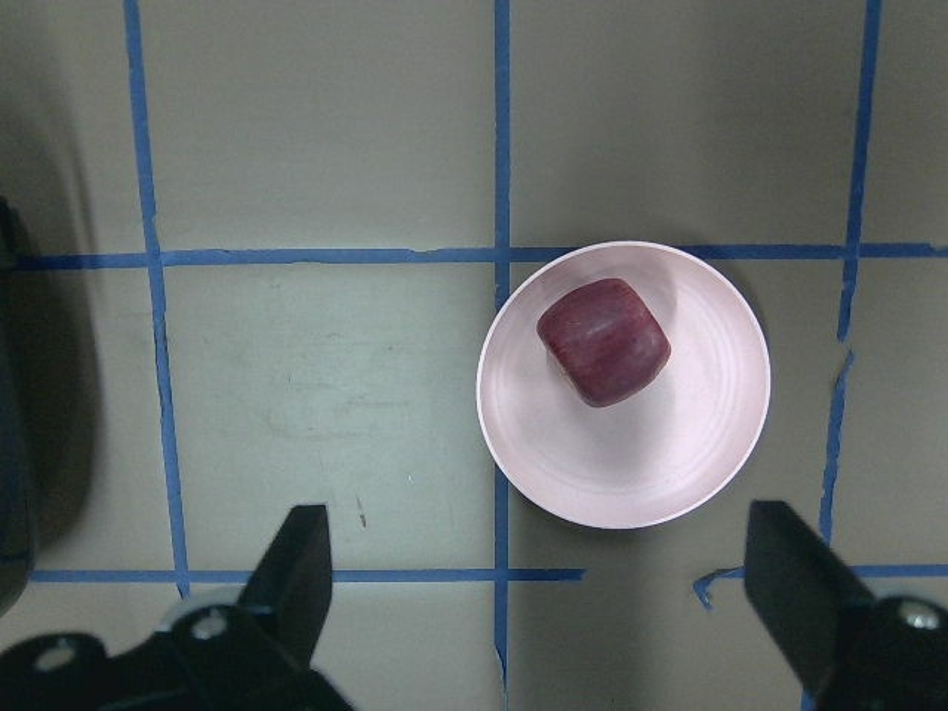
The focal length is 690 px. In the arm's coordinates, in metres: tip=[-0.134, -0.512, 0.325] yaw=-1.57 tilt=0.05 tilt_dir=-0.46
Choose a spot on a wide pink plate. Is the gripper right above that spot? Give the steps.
Wide pink plate: at (633, 462)
Where the gripper would land: (504, 335)
Error right in the picture ~ 0.091 m
Error up in the picture ~ -0.095 m
Picture right, in the arm's axes = (cos(yaw), sin(yaw)) = (cos(-1.57), sin(-1.57)) = (0.001, -1.000)
Picture up, in the arm's axes = (-sin(yaw), cos(yaw)) = (1.000, 0.001)
Move = error right * picture right + error up * picture up = 0.091 * (0.001, -1.000) + (-0.095) * (1.000, 0.001) = (-0.095, -0.091) m
Goal = tip + move = (-0.134, -0.512) + (-0.095, -0.091) = (-0.229, -0.603) m
Distance to move = sqrt((-0.095)**2 + (-0.091)**2) = 0.132 m
Lined up (within 0.02 m)? 0.132 >= 0.02, so no
